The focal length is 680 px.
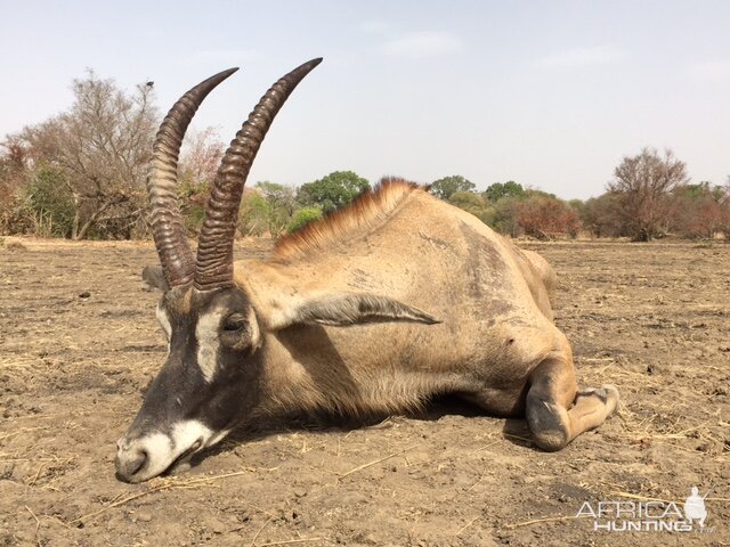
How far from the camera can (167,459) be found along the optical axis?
3824mm

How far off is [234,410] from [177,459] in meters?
0.46

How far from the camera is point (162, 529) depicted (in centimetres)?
330

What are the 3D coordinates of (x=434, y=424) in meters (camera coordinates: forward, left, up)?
(4.91, -0.50, -1.08)

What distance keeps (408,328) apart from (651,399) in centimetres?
226

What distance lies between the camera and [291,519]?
11.2 ft

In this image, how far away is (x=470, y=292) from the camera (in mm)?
5051

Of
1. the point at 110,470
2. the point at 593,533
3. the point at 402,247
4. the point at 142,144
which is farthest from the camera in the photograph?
the point at 142,144

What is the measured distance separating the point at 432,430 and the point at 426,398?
0.87 ft

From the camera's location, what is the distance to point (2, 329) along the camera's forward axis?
8.54 meters

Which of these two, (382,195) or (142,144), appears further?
(142,144)

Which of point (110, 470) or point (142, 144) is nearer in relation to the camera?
point (110, 470)

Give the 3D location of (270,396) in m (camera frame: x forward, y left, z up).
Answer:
(4.55, 0.63, -0.82)

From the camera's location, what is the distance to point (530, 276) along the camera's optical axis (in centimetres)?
658

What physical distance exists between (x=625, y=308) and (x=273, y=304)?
24.4 ft

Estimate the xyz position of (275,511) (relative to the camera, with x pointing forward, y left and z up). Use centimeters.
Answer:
(349, 46, -121)

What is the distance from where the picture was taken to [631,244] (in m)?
31.1

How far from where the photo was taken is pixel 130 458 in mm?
3730

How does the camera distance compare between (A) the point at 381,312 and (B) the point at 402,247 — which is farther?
(B) the point at 402,247

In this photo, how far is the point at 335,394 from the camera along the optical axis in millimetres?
4809

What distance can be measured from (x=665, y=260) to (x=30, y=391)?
59.0 ft

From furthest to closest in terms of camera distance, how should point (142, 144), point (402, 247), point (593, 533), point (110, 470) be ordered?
point (142, 144) → point (402, 247) → point (110, 470) → point (593, 533)

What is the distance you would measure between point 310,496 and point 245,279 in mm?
1476
